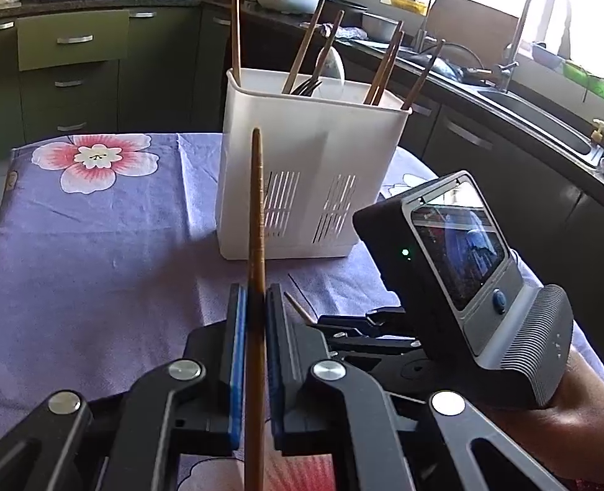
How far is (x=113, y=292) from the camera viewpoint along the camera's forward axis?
0.910 feet

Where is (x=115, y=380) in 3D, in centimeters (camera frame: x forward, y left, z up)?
(22.3, 12.1, -9.4)

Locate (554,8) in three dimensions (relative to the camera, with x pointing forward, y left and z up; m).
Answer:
(0.981, -0.980, 0.819)

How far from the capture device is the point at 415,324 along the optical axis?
0.555ft

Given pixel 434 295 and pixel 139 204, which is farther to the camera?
pixel 139 204

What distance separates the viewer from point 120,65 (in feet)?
4.661

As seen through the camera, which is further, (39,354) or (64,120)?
(64,120)

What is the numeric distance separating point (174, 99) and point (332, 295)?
5.619ft

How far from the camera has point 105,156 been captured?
0.424 meters

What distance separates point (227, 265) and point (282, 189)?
8.7 cm

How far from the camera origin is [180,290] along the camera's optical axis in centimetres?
29.8

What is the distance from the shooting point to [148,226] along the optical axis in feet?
1.134

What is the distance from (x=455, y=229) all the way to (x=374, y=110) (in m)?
0.134

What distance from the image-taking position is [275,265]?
34.8 cm

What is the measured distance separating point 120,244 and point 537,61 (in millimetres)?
1391

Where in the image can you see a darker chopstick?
(254, 231)

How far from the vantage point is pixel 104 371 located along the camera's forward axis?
225mm

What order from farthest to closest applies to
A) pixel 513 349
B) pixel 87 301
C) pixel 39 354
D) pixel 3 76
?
pixel 3 76, pixel 87 301, pixel 39 354, pixel 513 349
